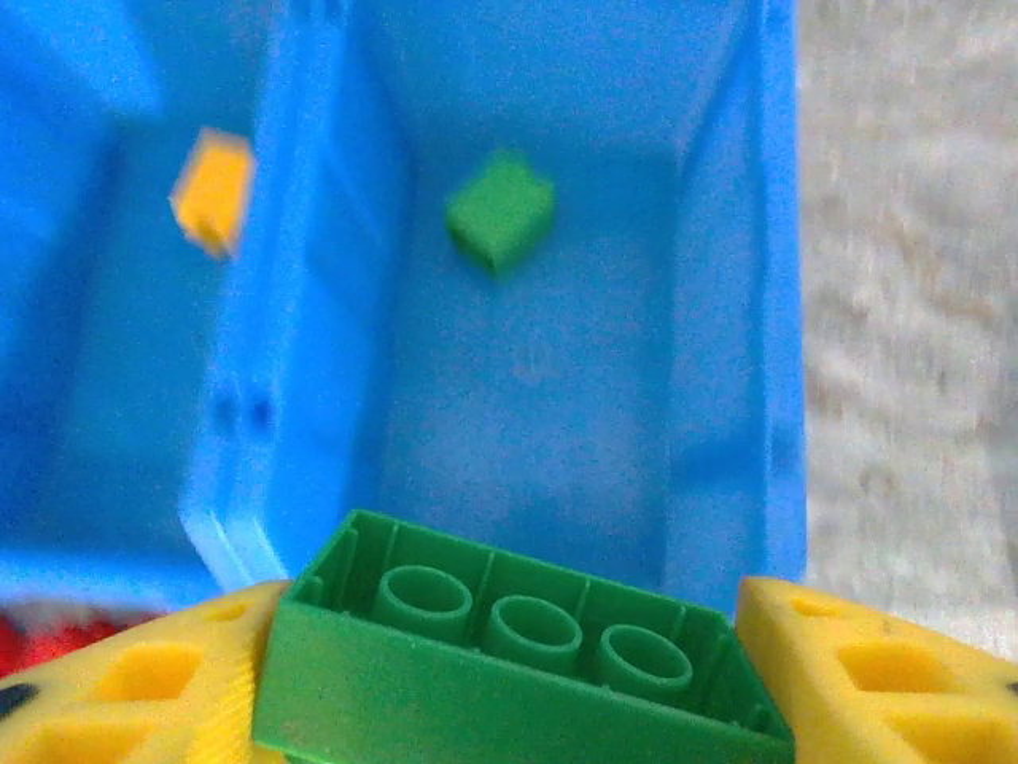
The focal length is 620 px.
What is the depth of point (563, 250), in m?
0.291
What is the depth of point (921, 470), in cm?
26.7
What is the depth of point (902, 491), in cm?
26.5
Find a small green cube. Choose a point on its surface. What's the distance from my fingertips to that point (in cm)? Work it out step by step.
Where the fingertips would meet: at (518, 618), depth ≈ 9.3 cm
Small green cube: at (500, 210), depth ≈ 26.4 cm
Forward = object depth - fingertip depth = 26.4 - 9.3 = 17.1 cm
Right of the fingertips ≈ -0.6 cm
Down from the fingertips ≈ -10.8 cm
Distance = √(forward² + right² + down²) = √(17.1² + (-0.6)² + (-10.8)²) = 20.2 cm
